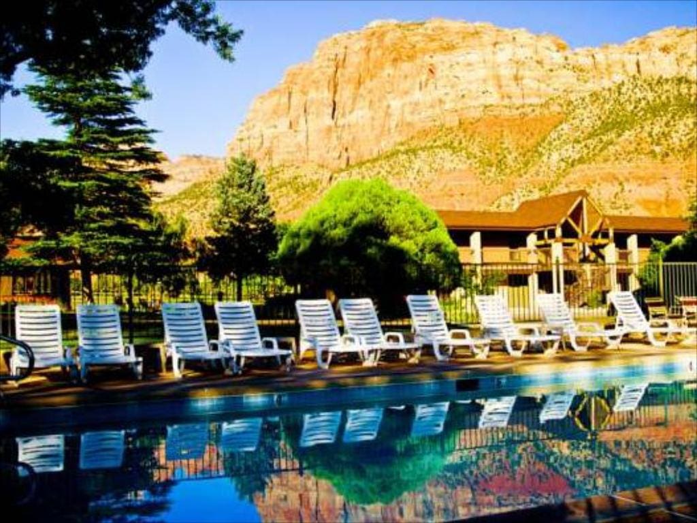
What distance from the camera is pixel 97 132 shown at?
1057 inches

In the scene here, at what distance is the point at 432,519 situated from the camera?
15.6 feet

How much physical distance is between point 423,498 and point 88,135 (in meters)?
23.7

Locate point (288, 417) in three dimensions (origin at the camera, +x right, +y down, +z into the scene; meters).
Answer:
(-0.66, 1.72, 9.02)

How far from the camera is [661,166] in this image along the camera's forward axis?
72375 mm

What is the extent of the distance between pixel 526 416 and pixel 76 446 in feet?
15.1

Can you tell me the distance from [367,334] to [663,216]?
225ft

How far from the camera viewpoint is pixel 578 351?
1348 cm

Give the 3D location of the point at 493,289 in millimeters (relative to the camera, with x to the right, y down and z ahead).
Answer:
(4312, 822, 24375)

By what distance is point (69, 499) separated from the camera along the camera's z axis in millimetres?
5344

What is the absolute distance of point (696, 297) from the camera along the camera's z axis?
2080 centimetres

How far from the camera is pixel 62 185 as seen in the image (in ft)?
81.0

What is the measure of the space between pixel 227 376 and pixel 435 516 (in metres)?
5.89

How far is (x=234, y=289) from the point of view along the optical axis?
64.7 ft

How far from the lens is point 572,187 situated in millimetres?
72500

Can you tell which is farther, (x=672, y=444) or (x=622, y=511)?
(x=672, y=444)

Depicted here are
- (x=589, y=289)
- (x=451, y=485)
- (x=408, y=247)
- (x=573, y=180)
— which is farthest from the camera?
(x=573, y=180)

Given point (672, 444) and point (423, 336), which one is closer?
point (672, 444)

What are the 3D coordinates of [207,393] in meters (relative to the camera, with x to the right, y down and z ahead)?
(-1.55, 1.46, 9.00)

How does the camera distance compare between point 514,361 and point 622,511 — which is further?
point 514,361

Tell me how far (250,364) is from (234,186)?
38599 millimetres

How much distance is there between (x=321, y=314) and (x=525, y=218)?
36005mm

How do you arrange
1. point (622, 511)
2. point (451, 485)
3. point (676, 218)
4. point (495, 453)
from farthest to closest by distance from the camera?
1. point (676, 218)
2. point (495, 453)
3. point (451, 485)
4. point (622, 511)
